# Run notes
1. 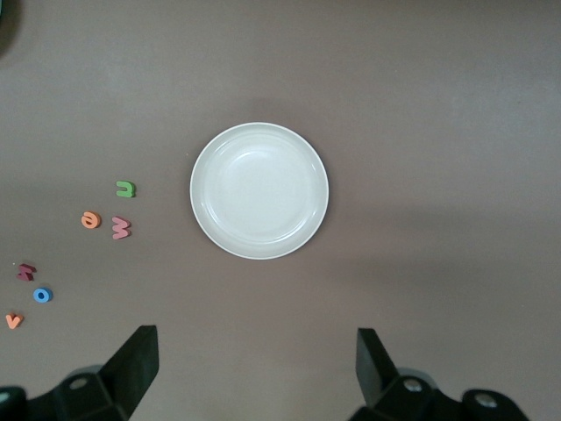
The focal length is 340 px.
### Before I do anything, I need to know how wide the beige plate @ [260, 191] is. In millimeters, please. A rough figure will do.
199 millimeters

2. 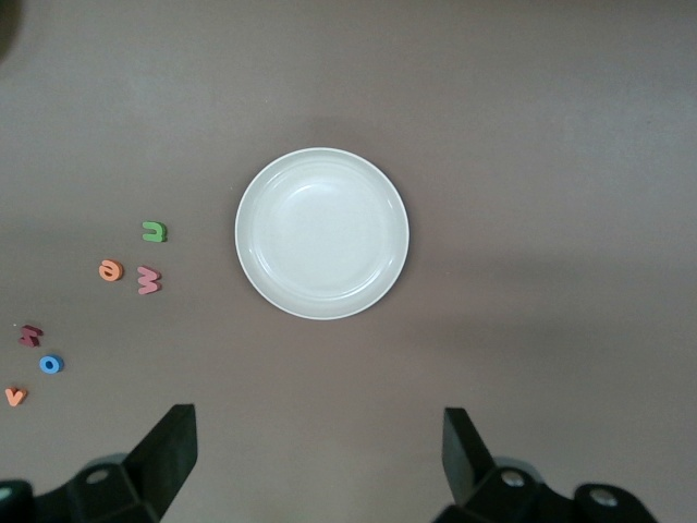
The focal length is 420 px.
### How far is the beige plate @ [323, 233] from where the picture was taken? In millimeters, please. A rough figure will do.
501 millimeters

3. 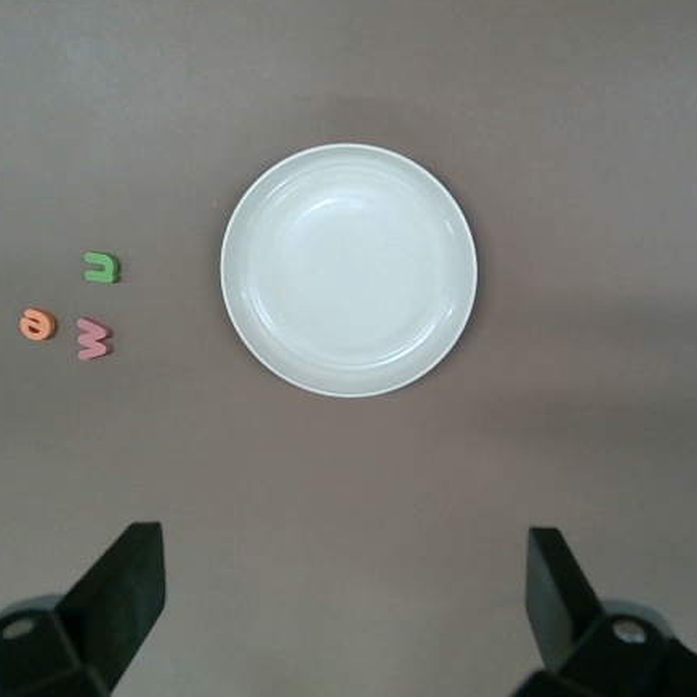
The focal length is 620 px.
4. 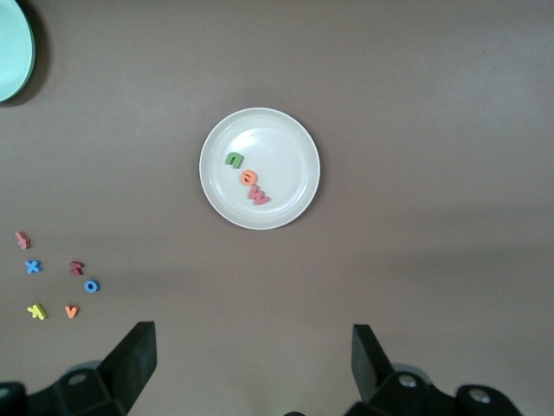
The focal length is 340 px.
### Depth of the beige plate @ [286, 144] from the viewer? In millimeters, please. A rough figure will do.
554 millimeters

